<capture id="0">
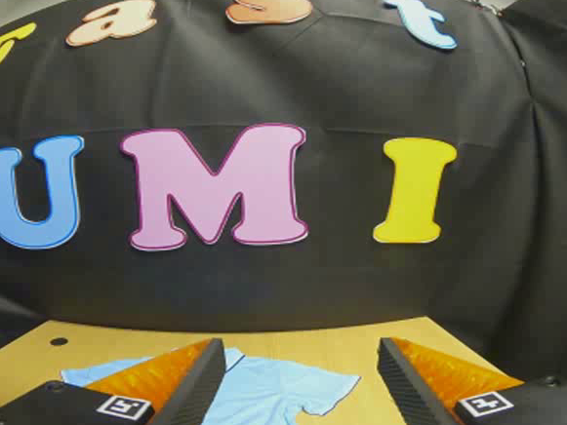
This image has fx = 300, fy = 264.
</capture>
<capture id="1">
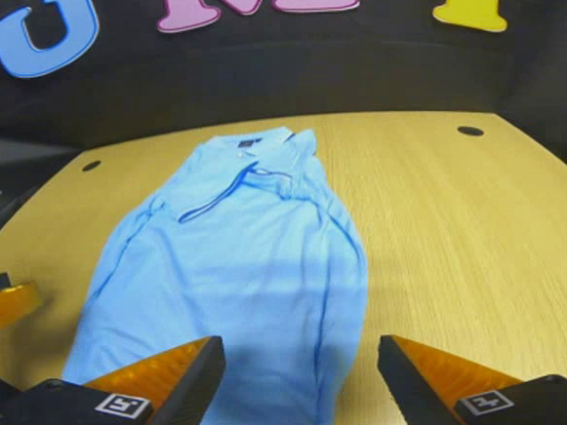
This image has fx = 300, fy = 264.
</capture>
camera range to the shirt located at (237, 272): 12.8 inches
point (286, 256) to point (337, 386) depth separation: 5.1 inches
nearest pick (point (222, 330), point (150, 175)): point (222, 330)
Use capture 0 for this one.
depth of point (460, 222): 25.2 inches
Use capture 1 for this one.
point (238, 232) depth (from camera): 15.1 inches
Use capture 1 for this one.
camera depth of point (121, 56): 18.7 inches
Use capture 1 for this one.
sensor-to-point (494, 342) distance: 7.7 inches
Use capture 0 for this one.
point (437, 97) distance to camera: 21.0 inches
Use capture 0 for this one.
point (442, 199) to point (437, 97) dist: 10.7 inches
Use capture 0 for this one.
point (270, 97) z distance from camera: 20.2 inches
